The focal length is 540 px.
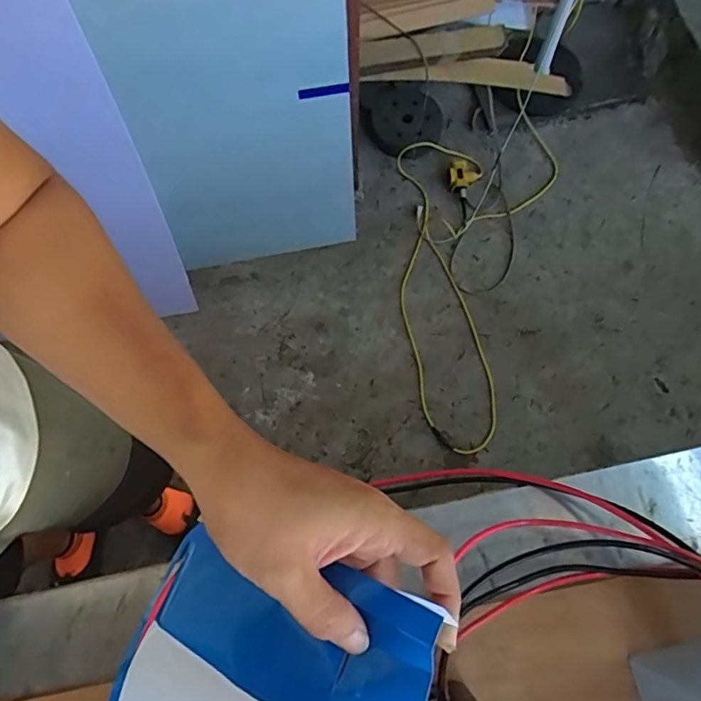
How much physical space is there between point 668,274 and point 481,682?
1325 millimetres

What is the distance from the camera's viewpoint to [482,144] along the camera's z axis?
160.2cm

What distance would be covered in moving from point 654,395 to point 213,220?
1215 mm

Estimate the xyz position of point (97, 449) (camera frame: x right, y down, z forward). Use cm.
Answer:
(-28.8, 11.3, 62.0)

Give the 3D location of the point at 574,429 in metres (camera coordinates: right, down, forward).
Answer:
(0.557, 0.195, 1.354)

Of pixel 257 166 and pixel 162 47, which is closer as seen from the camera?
pixel 162 47

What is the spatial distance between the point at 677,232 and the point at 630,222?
0.497ft

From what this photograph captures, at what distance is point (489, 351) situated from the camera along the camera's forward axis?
1.45m

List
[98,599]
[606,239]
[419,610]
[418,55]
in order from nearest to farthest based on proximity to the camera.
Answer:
[419,610] < [98,599] < [418,55] < [606,239]

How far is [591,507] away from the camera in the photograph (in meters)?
0.60

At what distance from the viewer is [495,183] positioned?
1.61 m

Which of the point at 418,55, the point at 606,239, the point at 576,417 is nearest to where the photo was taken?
the point at 418,55

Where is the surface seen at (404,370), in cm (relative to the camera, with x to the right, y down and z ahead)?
(14.2, 5.3, 142.6)

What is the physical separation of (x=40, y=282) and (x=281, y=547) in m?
0.21

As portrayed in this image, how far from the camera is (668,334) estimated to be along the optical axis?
1.43 m

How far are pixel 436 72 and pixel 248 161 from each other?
50.5cm

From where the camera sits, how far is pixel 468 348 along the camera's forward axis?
1.45 metres

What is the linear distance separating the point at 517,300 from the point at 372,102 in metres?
0.71

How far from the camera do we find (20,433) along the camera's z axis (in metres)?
0.48

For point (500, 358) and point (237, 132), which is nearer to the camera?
point (237, 132)

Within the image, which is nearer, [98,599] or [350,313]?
[98,599]

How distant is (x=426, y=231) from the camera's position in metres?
1.52

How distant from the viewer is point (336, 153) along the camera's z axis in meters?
1.25
